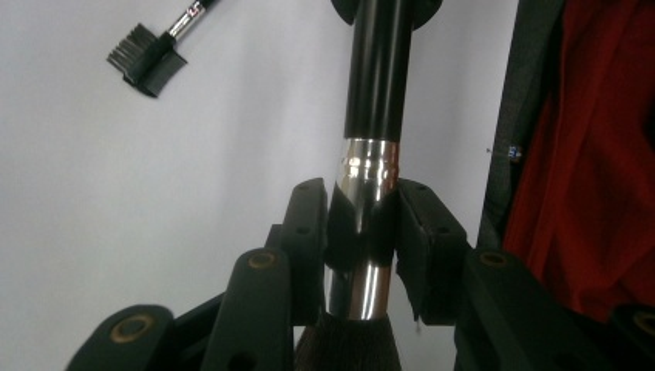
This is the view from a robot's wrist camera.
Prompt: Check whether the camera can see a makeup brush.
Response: yes

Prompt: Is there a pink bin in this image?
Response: no

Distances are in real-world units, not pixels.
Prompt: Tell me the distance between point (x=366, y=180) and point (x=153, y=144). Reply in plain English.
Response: It's about 110 mm.

